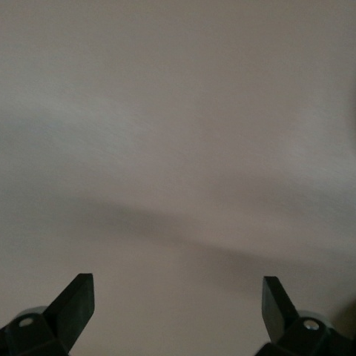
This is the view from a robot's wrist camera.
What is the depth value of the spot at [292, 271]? around 0.259 m
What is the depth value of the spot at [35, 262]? around 0.289 m
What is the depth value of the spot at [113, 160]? around 0.273 m
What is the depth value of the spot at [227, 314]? around 0.269 m
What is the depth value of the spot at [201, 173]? around 0.264 m
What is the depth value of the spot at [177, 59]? around 0.260 m
